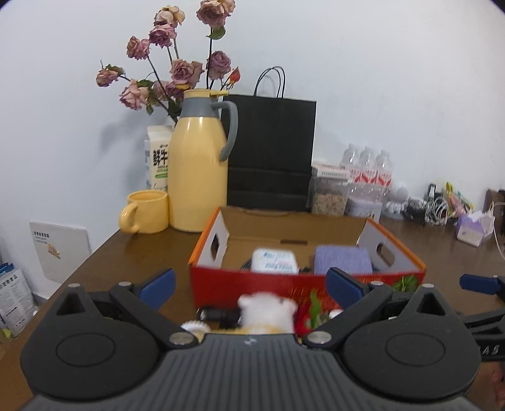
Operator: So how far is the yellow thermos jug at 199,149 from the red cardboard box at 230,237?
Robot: 195 mm
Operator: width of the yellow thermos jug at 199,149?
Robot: 131 mm
